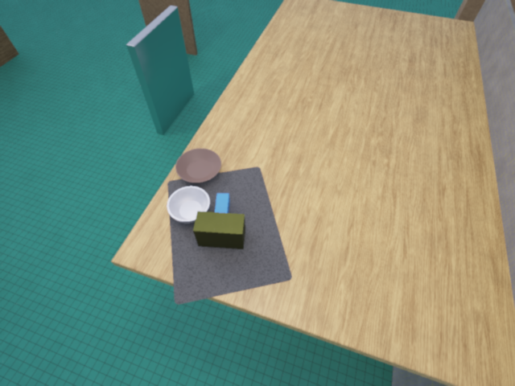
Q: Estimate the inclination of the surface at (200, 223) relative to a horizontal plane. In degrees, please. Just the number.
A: 0
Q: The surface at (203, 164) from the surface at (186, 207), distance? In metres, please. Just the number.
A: 0.18
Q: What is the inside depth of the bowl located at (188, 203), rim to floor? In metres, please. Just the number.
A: 0.04
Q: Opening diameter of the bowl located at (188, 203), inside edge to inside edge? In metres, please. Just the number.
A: 0.11
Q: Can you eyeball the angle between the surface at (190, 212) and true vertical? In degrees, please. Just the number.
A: 90
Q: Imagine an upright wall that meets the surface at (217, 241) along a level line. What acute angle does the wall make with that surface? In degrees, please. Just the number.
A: 0
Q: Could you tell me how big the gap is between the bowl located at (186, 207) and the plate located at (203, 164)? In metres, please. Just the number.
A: 0.03
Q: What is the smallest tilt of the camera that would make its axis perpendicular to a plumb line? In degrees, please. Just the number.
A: 54
